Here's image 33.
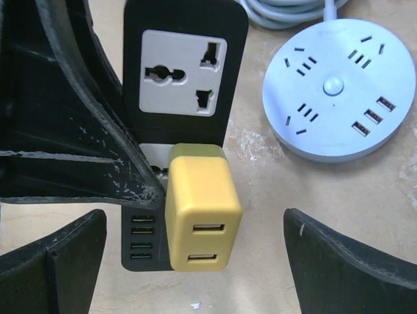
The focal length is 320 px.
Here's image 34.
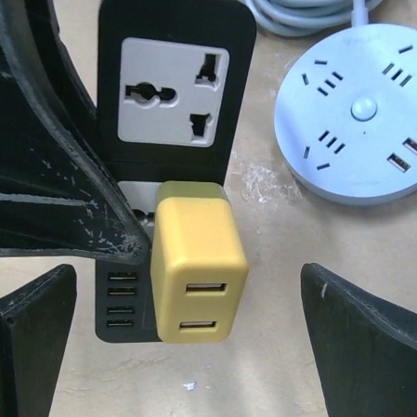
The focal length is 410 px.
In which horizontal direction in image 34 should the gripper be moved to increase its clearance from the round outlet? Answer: left
